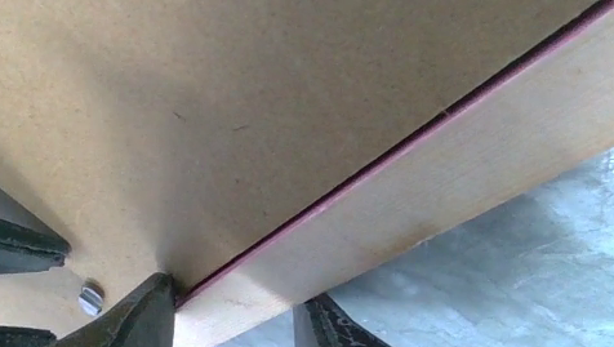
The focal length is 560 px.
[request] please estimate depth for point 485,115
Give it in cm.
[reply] 8.2
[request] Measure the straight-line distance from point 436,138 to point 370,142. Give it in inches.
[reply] 0.5
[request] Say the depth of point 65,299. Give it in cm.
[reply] 18.2
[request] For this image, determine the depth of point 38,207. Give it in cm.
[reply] 15.2
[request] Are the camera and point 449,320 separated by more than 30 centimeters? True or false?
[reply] false
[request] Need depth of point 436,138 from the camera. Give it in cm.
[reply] 8.7
